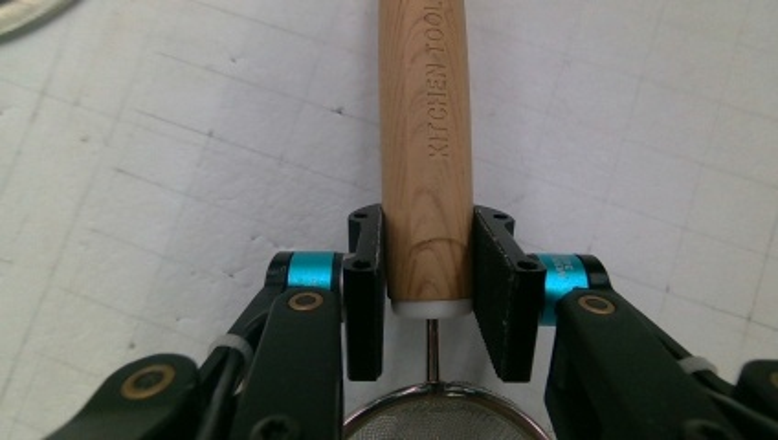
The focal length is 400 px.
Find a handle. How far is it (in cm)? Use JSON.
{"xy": [422, 39], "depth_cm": 8.9}
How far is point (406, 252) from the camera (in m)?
0.082
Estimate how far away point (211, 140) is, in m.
0.120
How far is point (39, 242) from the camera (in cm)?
11.9
